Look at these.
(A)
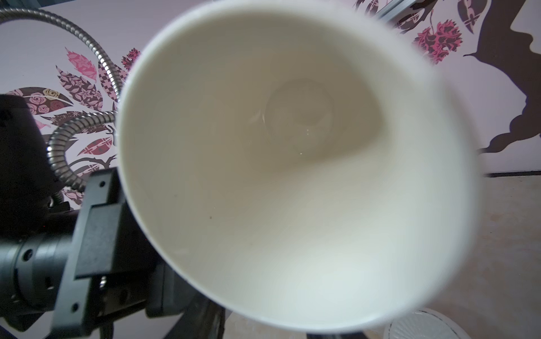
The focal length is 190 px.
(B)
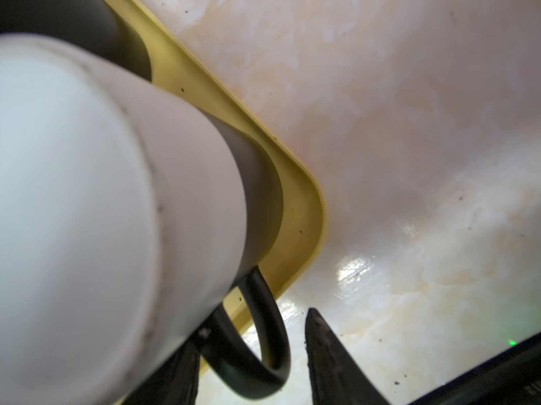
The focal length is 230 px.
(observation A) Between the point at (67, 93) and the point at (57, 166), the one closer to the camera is the point at (57, 166).
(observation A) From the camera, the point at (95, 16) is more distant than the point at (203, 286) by forty-seven centimetres.
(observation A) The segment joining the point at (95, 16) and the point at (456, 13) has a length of eighty-eight centimetres.
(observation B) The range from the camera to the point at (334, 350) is eight centimetres.
